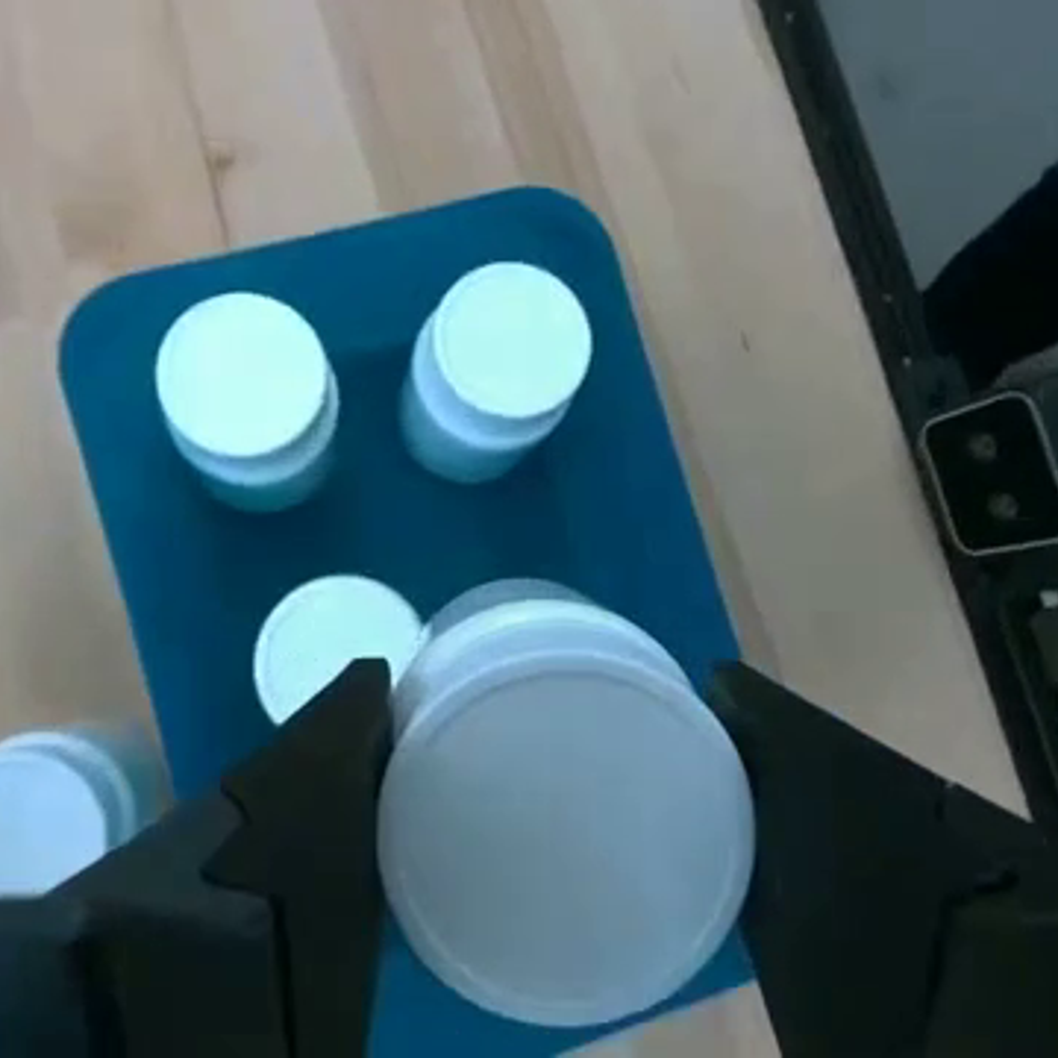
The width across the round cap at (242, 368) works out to 3cm.
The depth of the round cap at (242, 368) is 20cm.
